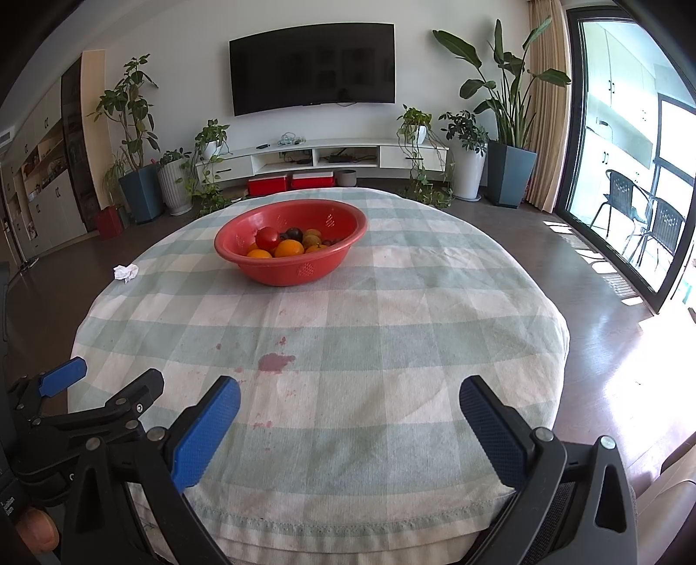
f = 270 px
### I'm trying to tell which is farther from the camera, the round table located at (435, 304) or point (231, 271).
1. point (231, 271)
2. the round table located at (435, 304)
1. point (231, 271)

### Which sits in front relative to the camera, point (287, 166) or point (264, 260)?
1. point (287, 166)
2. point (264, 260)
2. point (264, 260)

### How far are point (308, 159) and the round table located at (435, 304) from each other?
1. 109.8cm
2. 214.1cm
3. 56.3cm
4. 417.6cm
2. 214.1cm

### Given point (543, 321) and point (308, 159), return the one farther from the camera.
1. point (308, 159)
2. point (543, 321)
1. point (308, 159)

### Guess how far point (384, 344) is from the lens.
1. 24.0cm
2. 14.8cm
1. 24.0cm

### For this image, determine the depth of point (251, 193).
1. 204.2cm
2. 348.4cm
1. 204.2cm

